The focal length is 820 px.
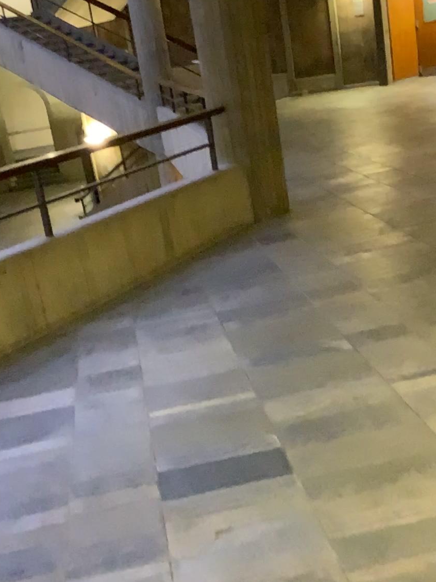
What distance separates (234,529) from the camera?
96.2 inches

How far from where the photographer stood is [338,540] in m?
2.30

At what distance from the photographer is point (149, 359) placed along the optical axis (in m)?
3.90

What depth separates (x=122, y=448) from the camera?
10.1 feet

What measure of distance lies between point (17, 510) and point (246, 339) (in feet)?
4.99

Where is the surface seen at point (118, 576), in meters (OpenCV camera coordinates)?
(-0.28, 0.81, 2.30)

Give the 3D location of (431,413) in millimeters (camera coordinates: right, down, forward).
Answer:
(760, 435, 2929)

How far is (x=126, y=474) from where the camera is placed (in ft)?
9.42

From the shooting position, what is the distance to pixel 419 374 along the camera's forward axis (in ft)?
10.7

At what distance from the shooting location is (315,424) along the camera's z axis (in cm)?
300

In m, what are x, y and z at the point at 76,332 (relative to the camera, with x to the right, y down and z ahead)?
(-0.78, 0.23, 4.50)

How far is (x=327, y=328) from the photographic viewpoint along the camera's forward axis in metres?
3.89

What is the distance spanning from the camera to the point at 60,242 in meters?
4.69
